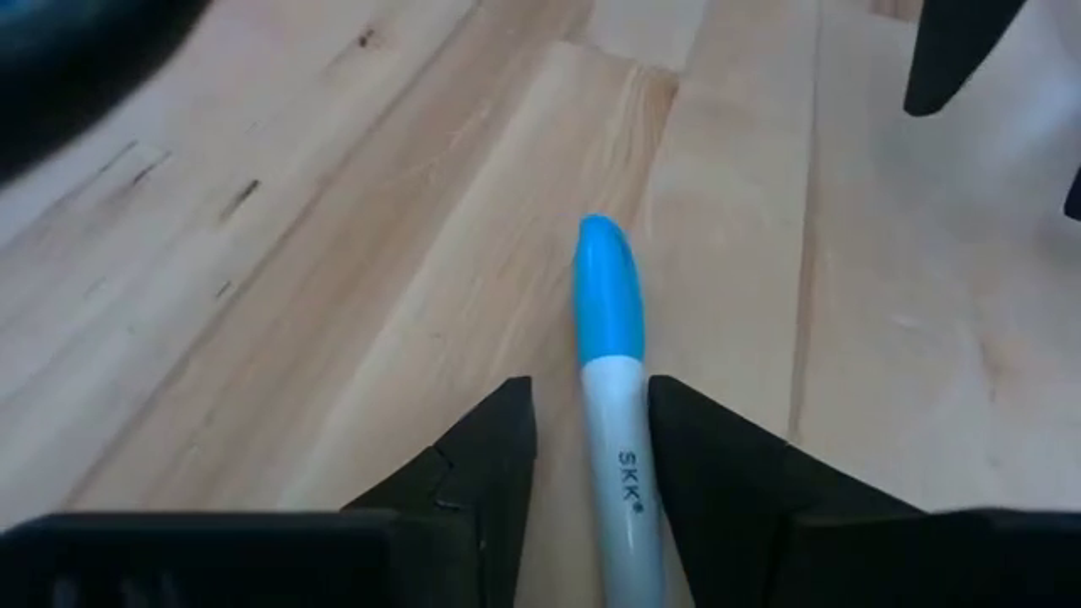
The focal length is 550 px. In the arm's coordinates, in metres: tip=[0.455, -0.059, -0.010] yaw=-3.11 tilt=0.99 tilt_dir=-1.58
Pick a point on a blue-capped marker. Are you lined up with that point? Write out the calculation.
Blue-capped marker: pixel (608, 362)
Where the gripper would land, going straight down: (594, 404)
Gap right in the picture ~ 0.001 m
Gap up in the picture ~ 0.003 m
Picture right, in the arm's axes = (cos(yaw), sin(yaw)) = (cos(-3.11), sin(-3.11)) = (-1.000, -0.032)
Picture up, in the arm's axes = (-sin(yaw), cos(yaw)) = (0.032, -1.000)
Move = gap right * picture right + gap up * picture up = 0.001 * (-1.000, -0.032) + 0.003 * (0.032, -1.000) = (-0.001, -0.003) m
New position = tip + move = (0.455, -0.059) + (-0.001, -0.003) = (0.454, -0.062) m
Length of the move = sqrt((-0.001)**2 + (-0.003)**2) = 0.003 m
Lined up (within 0.02 m)? 0.003 < 0.02, so yes
